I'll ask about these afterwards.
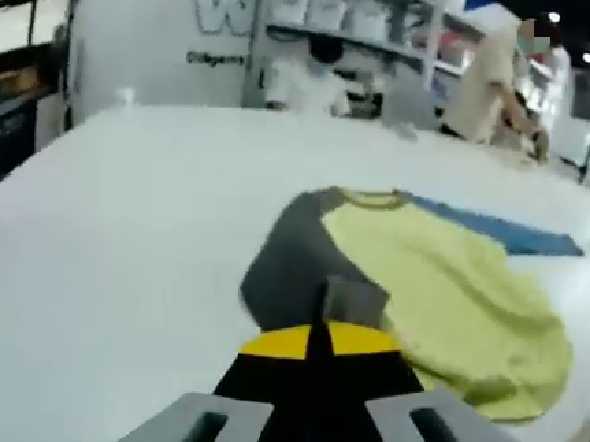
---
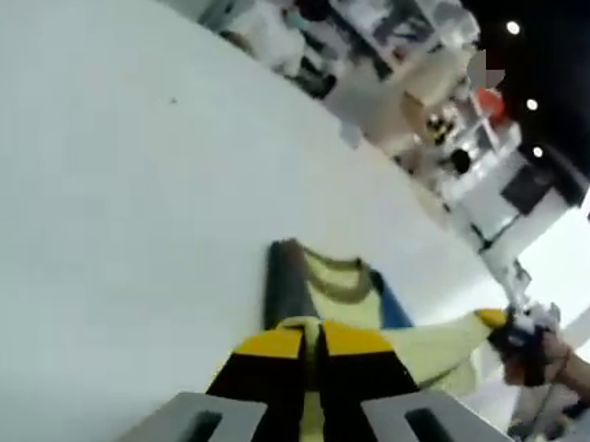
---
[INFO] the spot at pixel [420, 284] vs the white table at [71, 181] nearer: the white table at [71, 181]
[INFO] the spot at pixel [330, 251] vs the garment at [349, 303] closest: the garment at [349, 303]
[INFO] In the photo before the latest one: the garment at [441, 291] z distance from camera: 28.6 cm
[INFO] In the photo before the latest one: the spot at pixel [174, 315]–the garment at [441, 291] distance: 27.0 cm
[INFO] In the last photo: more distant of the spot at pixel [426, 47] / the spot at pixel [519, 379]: the spot at pixel [426, 47]
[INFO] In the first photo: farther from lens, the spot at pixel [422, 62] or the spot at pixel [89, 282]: the spot at pixel [422, 62]
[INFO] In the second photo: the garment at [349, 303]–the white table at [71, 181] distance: 29.4 cm
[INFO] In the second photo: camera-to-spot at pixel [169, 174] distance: 25.7 cm
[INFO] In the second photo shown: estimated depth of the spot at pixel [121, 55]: 31.7 cm
